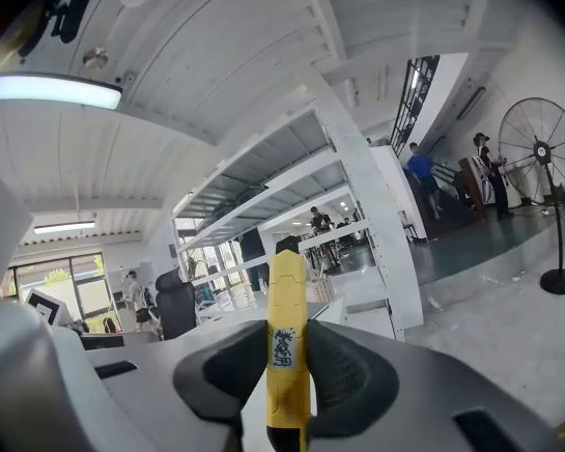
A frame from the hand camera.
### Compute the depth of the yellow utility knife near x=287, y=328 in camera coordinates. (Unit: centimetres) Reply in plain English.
Looks like 9 cm.

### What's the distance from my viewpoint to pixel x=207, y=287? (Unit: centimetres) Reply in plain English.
448 cm or so.

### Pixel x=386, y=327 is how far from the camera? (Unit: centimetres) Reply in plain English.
The camera is 104 cm from pixel x=386, y=327.

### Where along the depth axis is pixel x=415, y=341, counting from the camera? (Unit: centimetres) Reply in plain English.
Estimated at 88 cm.

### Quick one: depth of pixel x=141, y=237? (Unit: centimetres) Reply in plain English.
386 cm from the camera.

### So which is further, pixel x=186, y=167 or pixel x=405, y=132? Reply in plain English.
That's pixel x=405, y=132.

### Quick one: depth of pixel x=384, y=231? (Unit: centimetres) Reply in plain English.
Depth: 120 cm.

